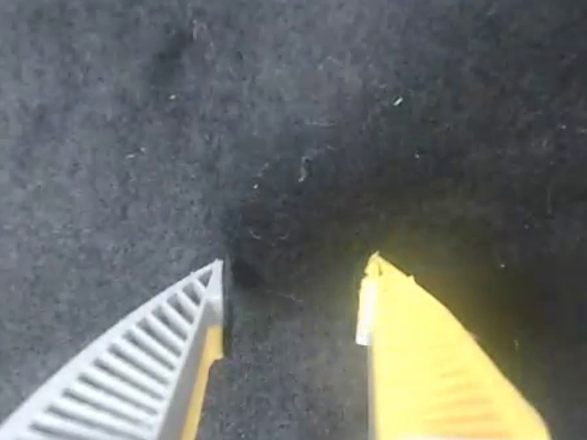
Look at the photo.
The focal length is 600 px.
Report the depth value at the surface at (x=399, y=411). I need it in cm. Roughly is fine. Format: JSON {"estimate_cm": 9}
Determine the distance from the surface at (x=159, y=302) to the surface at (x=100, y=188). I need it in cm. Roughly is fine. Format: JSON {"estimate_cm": 3}
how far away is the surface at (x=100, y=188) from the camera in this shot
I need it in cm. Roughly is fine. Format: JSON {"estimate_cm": 12}
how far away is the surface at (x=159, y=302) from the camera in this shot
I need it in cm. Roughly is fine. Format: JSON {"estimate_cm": 11}
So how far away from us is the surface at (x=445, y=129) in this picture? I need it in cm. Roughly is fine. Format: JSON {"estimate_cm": 11}
